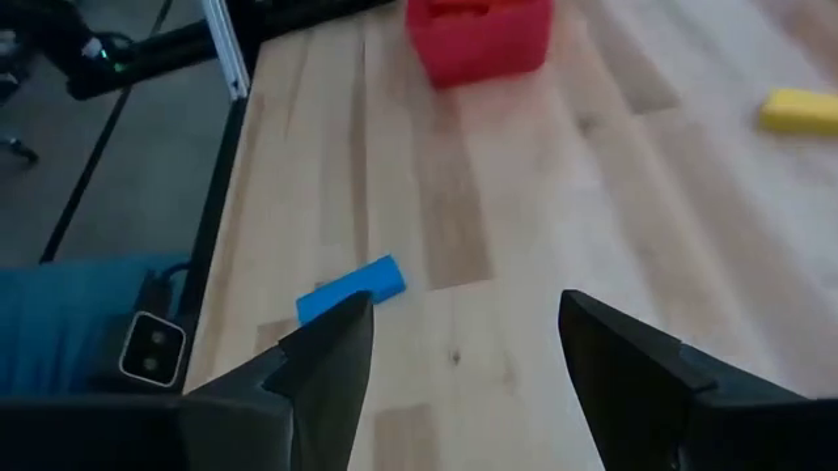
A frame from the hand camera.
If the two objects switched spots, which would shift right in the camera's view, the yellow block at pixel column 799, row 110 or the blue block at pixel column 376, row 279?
the blue block
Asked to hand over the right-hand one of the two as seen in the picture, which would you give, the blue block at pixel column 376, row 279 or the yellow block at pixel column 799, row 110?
the yellow block
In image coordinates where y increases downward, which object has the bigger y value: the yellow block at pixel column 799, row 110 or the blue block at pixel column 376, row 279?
the blue block
